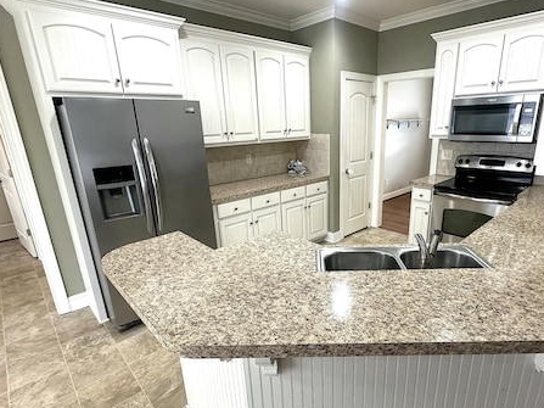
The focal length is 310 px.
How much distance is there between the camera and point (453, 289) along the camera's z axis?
934mm

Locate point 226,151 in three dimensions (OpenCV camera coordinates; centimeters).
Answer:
(-47, -58, 363)

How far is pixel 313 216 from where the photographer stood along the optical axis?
3822mm

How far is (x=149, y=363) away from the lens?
221cm

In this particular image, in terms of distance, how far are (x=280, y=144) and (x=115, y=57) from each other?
207 cm

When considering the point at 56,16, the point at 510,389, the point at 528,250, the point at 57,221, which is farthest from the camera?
the point at 57,221

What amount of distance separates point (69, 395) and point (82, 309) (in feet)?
3.49

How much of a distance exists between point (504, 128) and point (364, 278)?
246cm

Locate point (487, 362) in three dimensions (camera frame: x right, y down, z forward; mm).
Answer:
(706, 517, 915)

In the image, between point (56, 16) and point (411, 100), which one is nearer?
point (56, 16)

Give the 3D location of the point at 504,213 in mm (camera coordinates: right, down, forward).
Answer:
(1518, 66, 1856)

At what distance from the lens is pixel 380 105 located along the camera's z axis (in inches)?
162

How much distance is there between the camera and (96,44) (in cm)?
237

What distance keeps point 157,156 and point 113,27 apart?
0.92 metres

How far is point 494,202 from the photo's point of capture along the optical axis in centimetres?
247

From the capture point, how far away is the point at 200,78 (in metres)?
2.98

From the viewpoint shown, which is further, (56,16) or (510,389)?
(56,16)

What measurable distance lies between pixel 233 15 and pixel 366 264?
3.13 meters

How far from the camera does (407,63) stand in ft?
12.1

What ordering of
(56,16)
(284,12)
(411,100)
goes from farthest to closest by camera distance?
(411,100), (284,12), (56,16)

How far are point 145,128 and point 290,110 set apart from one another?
176cm

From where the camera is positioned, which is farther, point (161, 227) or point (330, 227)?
point (330, 227)

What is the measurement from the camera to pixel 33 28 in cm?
219
